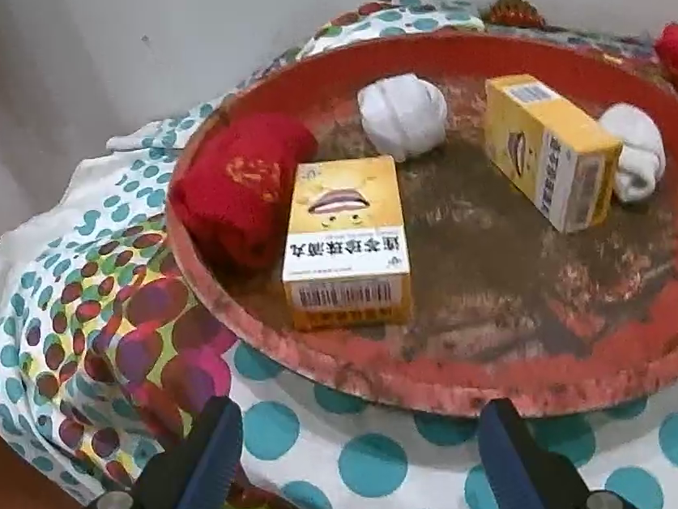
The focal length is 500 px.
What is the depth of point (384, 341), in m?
0.207
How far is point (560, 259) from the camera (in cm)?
22.9
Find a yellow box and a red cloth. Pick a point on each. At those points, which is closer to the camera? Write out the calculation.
Yellow box: at (539, 138), depth ≈ 23.1 cm
Red cloth: at (234, 193), depth ≈ 21.0 cm
Comparison: 21.0 < 23.1
Closer: red cloth
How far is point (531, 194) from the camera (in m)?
0.256
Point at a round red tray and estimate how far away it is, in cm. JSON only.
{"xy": [530, 314], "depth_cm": 20.8}
